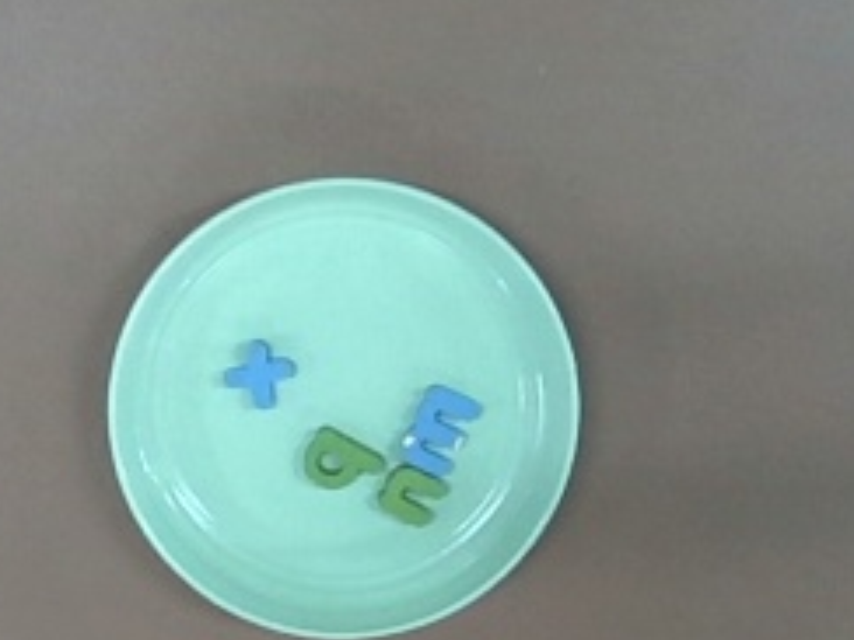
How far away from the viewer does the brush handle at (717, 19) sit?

not found

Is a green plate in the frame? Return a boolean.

true

